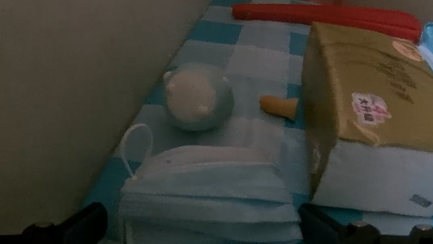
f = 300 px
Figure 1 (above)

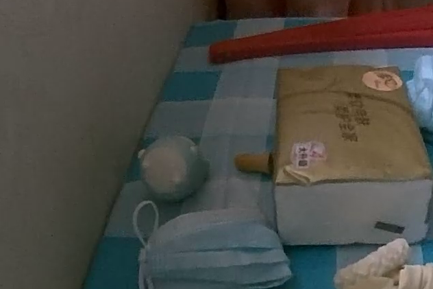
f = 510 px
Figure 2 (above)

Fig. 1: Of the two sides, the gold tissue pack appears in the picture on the right.
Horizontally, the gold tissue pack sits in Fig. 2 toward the right.
